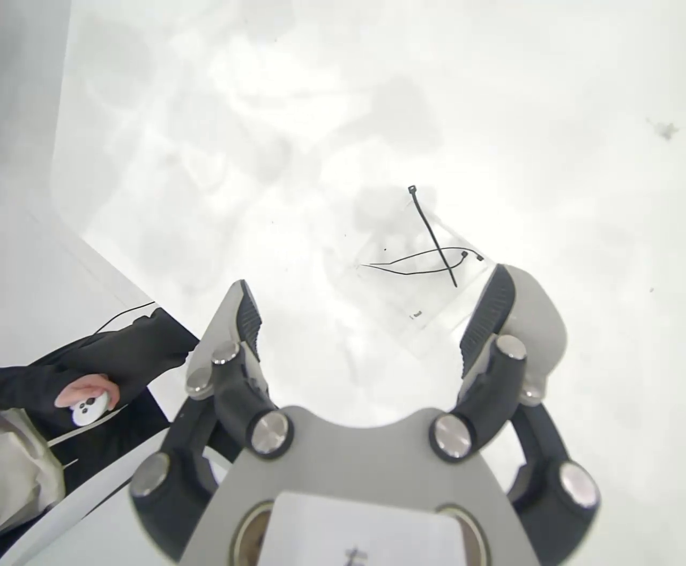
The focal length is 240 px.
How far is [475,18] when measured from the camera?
164 mm

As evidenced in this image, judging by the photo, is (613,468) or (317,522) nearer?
(317,522)

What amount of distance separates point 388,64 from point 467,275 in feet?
0.582

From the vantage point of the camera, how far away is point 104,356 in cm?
59.9

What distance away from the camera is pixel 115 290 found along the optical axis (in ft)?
4.362

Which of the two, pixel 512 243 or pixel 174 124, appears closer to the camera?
pixel 512 243

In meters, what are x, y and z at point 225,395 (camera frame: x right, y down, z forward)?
(-0.039, 0.037, 0.067)

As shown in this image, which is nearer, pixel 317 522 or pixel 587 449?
pixel 317 522

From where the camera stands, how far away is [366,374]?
0.244 m

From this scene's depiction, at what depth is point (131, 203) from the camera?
10.98 inches

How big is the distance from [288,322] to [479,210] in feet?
0.696

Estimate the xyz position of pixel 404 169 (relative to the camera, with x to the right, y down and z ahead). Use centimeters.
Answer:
(3.3, -7.8, 19.5)

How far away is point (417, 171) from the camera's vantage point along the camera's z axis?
7.58 inches

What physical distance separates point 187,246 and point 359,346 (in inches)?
8.73

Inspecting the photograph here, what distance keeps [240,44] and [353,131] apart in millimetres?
129

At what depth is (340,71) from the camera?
0.193 metres

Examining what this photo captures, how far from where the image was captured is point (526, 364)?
0.228 ft
